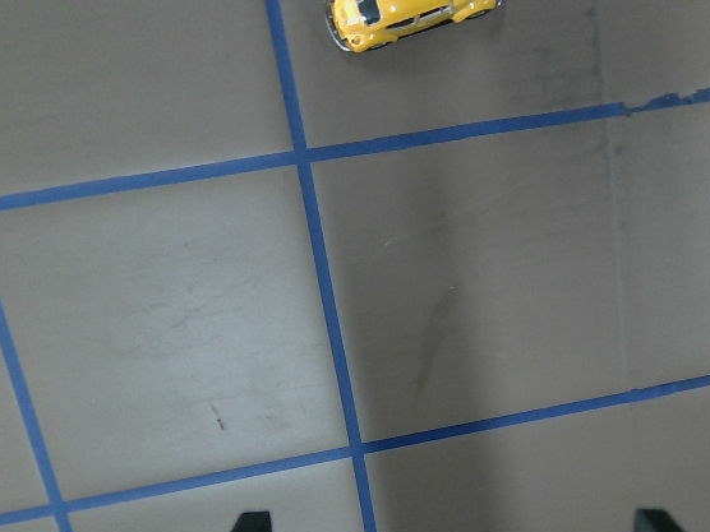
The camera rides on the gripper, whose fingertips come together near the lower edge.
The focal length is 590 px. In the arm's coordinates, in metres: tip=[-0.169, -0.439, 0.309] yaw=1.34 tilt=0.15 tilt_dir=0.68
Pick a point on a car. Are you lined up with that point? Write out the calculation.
Car: pixel (360, 24)
Going straight down, the gripper lands at: (377, 301)
Offset right in the picture: about -0.011 m
Offset up in the picture: about 0.198 m
Picture right, in the arm's axes = (cos(yaw), sin(yaw)) = (cos(1.34), sin(1.34)) = (0.229, 0.973)
Picture up, in the arm's axes = (-sin(yaw), cos(yaw)) = (-0.973, 0.229)
Move = offset right * picture right + offset up * picture up = -0.011 * (0.229, 0.973) + 0.198 * (-0.973, 0.229) = (-0.195, 0.035) m
New position = tip + move = (-0.169, -0.439) + (-0.195, 0.035) = (-0.364, -0.404) m
Length of the move = sqrt((-0.195)^2 + 0.035^2) = 0.198 m
Lined up (within 0.02 m)? 0.198 >= 0.02, so no
